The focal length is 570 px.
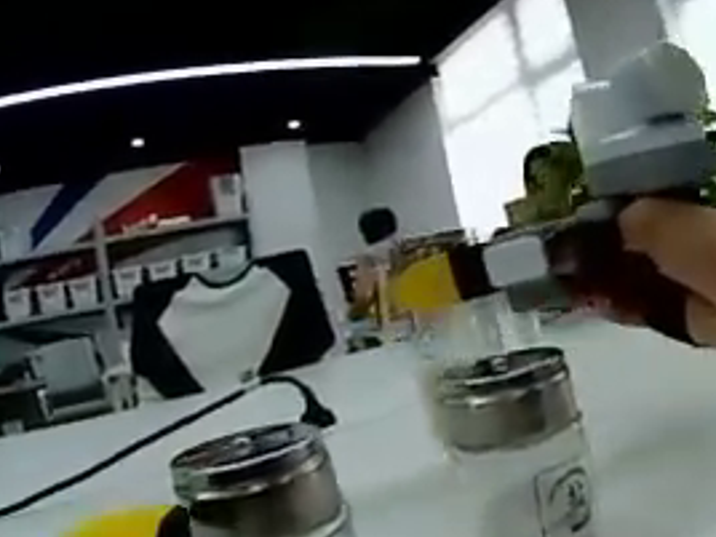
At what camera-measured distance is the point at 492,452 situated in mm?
159

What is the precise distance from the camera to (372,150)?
573.9cm

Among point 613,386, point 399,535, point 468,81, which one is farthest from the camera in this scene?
point 468,81

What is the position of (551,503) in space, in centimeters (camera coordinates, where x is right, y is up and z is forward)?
(5.5, -7.2, 15.2)

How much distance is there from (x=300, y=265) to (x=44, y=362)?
11.717 feet

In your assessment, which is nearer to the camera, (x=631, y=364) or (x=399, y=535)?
(x=399, y=535)

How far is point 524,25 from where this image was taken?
11.029 ft

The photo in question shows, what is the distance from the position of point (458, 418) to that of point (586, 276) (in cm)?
11.6

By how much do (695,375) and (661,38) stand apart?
2630 mm

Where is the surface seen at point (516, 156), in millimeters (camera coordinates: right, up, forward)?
(1068, 774, 3682)

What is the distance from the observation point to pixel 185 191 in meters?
5.19

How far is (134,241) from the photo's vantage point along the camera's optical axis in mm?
4818

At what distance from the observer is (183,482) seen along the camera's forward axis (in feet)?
0.42

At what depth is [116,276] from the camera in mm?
4664

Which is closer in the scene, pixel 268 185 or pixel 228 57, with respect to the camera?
pixel 228 57

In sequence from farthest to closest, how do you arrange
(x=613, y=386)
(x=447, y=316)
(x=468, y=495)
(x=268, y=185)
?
(x=268, y=185), (x=613, y=386), (x=447, y=316), (x=468, y=495)

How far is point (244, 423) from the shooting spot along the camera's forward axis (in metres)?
0.65

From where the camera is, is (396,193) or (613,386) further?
(396,193)

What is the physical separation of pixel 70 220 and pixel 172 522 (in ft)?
17.91

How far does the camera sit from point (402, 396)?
614 millimetres

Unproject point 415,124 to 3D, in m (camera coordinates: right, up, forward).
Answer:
(0.482, 1.282, 4.891)

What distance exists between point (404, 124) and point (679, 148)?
5.03m

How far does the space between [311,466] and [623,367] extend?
430mm
